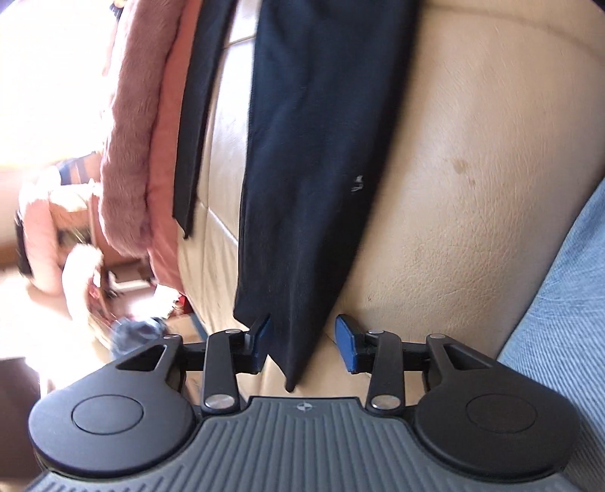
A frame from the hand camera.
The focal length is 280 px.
The segment joining the surface at column 162, row 95 and the surface at column 230, row 53 has a length of 0.251 m.
Seen from the camera, the surface at column 104, row 71 lies at a depth of 1.503 m.
The segment joining the surface at column 254, row 31 and the surface at column 518, row 405 has a length of 0.282 m.
The camera is separated from the surface at column 254, row 31 by 0.183 m.
Seen from the camera, the surface at column 230, row 53 lies further off than the surface at column 476, row 46 by about 0.151 m.
As the crow flies, the surface at column 244, row 145 to the surface at column 104, row 71 is 2.477 m.
From the look of it, the surface at column 244, row 145 is 0.217 m from the camera.
